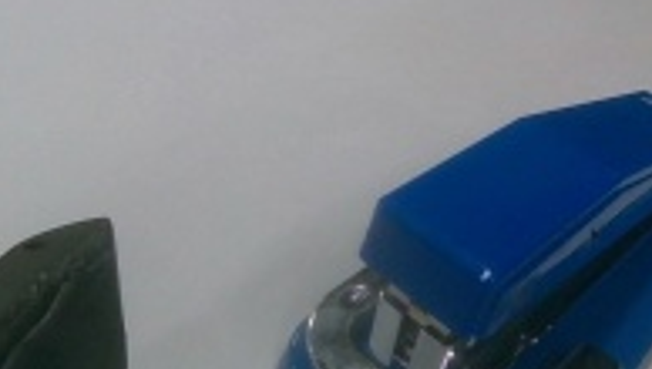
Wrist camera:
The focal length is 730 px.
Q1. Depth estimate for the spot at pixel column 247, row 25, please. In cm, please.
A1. 26.0 centimeters.

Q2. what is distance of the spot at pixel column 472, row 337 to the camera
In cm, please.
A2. 11.0 centimeters or so.

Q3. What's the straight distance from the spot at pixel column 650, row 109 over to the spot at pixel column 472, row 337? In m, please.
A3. Just about 0.090 meters.

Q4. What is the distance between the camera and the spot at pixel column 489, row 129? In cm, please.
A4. Estimated at 22.9 centimeters.

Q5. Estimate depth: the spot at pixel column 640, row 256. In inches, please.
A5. I'd estimate 6.9 inches.

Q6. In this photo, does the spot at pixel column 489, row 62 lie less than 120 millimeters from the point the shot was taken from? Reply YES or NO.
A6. NO

